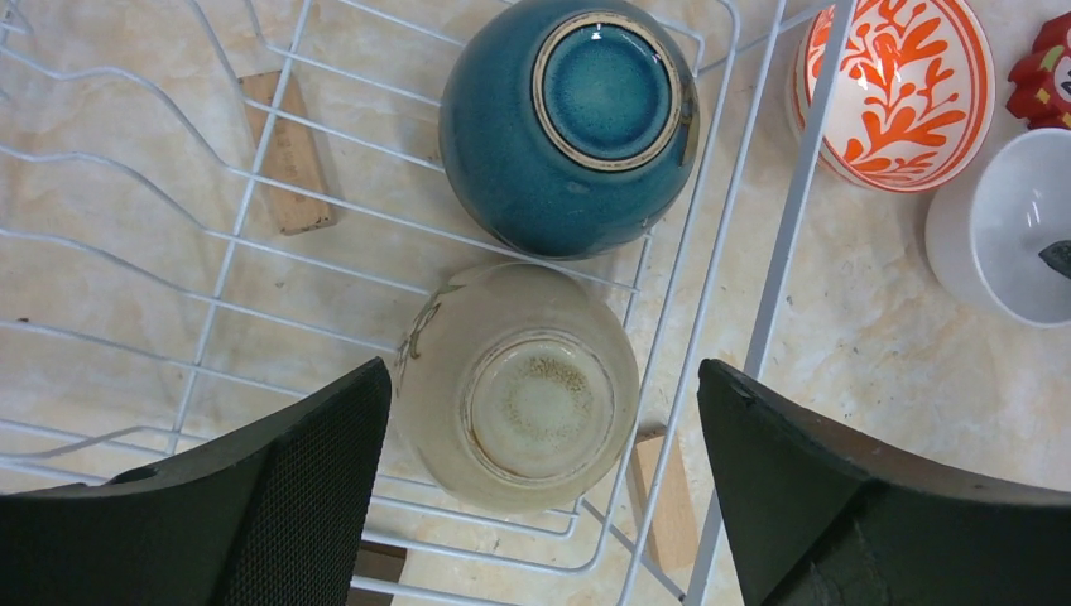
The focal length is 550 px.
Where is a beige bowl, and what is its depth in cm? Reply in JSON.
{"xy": [518, 378], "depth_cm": 20.6}
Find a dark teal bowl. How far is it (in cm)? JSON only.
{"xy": [570, 112], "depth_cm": 20.6}
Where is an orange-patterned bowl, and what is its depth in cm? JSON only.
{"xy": [908, 120], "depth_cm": 31.6}
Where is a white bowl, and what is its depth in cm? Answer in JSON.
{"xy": [998, 217], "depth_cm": 35.5}
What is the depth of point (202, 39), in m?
0.26
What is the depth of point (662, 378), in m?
0.31
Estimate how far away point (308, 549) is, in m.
0.10
